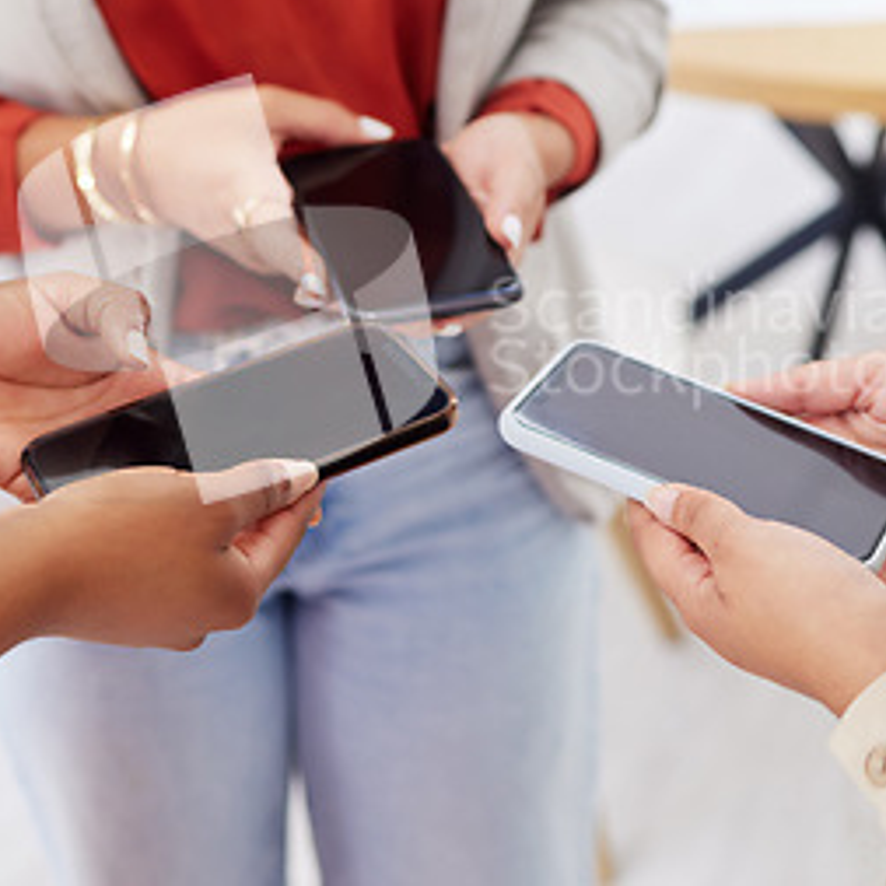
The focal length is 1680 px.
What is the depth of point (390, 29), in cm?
80.8
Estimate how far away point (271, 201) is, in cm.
70.8
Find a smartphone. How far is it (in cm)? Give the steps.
Pixel: (264, 414)
Opposite edges: (22, 460), (450, 386)
Size in pixels = √((450 - 22)² + (460 - 386)²) = 434 px
True size ≈ 16.6 cm
Depth = focal length × true size / size in pixels = 1680 × 16.6 / 434 = 64.3 cm
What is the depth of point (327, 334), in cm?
66.3
